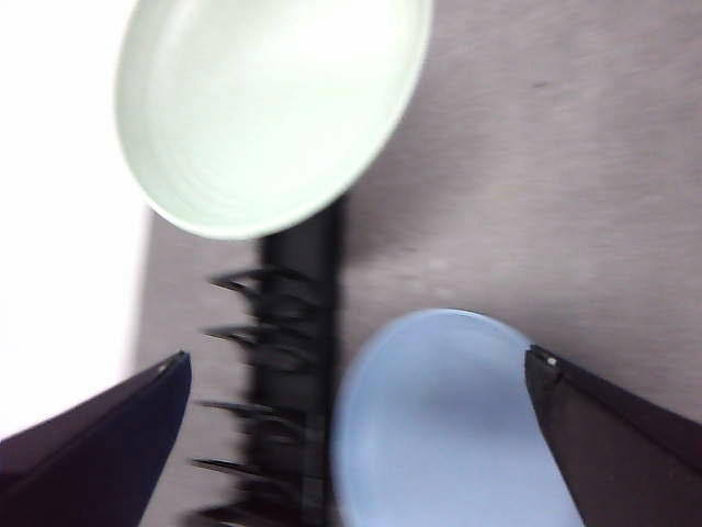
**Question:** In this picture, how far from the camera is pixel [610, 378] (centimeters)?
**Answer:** ~30.1cm

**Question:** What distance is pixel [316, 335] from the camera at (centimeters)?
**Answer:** ~44.6cm

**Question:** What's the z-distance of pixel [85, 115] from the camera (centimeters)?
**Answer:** ~75.4cm

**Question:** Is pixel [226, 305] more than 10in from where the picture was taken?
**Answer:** yes

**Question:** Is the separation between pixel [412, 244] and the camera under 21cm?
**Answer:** no

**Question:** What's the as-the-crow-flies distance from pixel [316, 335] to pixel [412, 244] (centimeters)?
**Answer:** ~11.9cm

